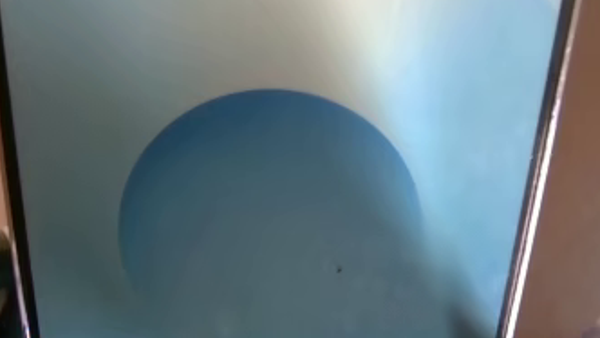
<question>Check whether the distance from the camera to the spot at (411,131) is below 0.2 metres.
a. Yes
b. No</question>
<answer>a</answer>
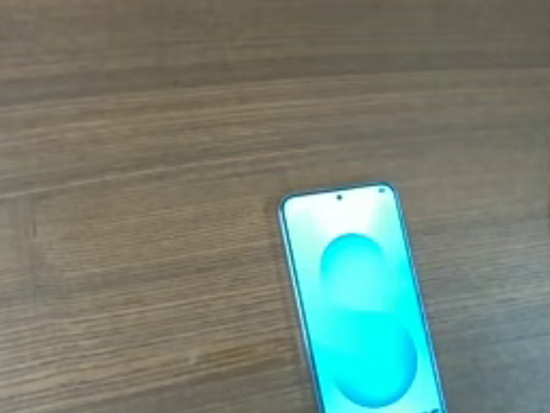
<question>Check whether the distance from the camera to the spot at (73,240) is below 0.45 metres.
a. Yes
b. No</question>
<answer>a</answer>
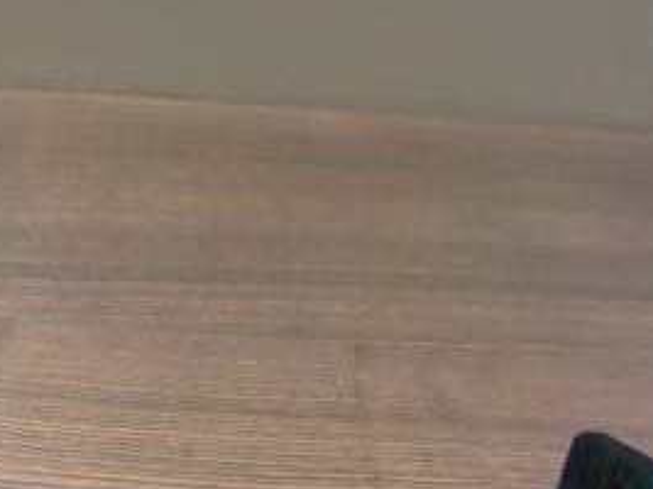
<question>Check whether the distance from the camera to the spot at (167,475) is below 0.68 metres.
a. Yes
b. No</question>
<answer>a</answer>
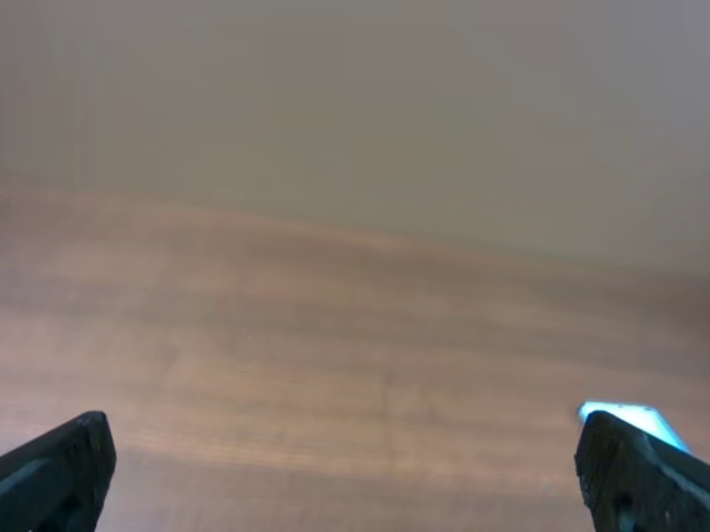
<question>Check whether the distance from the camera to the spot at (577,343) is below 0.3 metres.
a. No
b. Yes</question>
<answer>a</answer>
